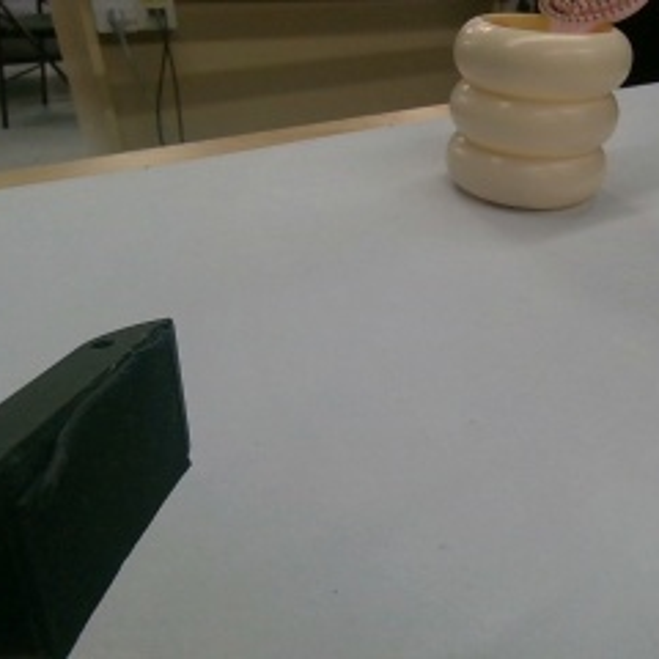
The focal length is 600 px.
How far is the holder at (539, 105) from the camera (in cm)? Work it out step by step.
Actual span ≈ 9.7 cm
Opposite edges: (451, 103), (617, 120)
Apparent span = √((617 − 451)² + (120 − 103)²) = 167 px
Depth = focal length × actual span / apparent span = 600 × 9.7 / 167 = 34.9 cm
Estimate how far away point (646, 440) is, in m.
0.20
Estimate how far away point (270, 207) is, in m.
0.35
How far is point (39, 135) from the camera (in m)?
2.56
